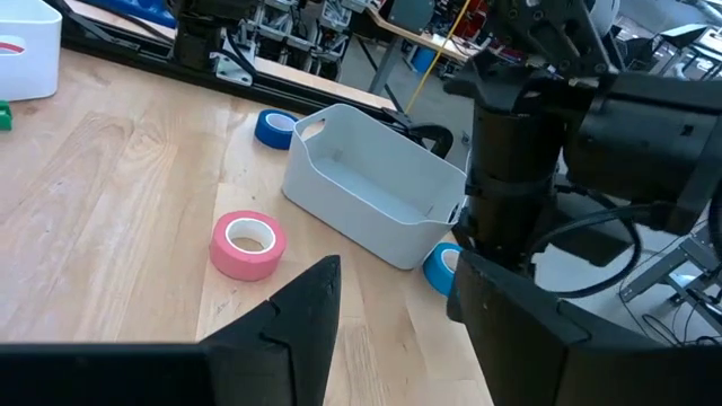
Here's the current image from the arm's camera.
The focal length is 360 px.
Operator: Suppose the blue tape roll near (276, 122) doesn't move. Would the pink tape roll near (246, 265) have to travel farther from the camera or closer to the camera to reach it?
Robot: farther
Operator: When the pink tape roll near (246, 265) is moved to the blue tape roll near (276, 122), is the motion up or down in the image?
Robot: up
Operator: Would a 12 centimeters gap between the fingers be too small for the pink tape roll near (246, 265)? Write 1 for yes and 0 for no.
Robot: 0
